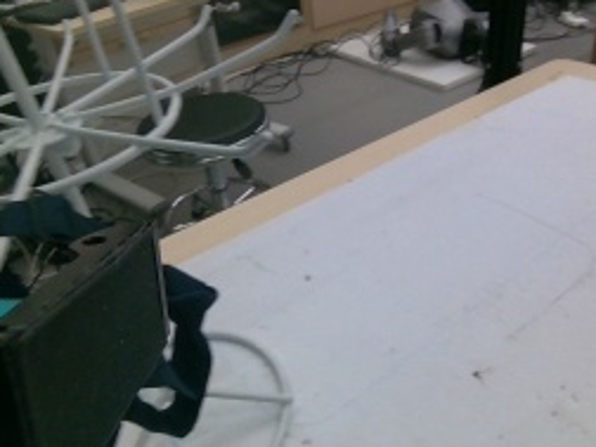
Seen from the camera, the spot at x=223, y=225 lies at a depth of 51.4 centimetres.
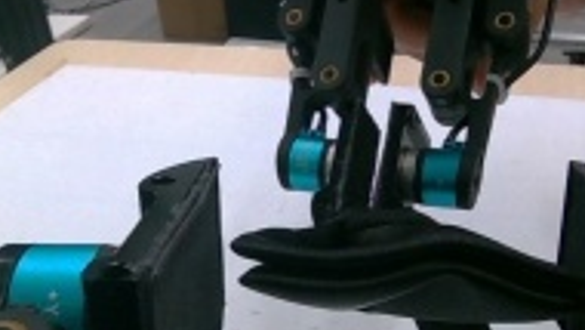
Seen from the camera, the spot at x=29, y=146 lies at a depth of 49.3 centimetres.
